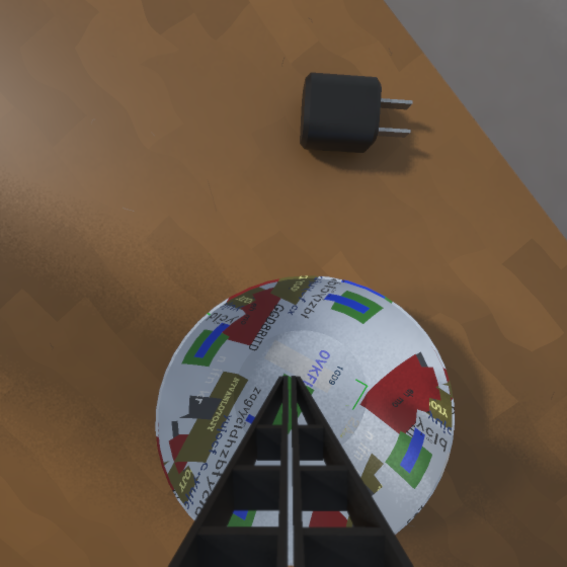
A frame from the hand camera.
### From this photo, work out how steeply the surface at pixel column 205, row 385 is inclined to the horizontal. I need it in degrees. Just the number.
45

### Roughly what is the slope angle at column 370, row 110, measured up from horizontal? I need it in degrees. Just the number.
0

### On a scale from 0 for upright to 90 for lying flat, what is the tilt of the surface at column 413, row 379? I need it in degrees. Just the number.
42

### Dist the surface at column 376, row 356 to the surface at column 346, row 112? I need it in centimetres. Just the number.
11.2

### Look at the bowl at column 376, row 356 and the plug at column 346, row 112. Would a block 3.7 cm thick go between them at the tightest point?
yes

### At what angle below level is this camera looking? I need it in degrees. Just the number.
85

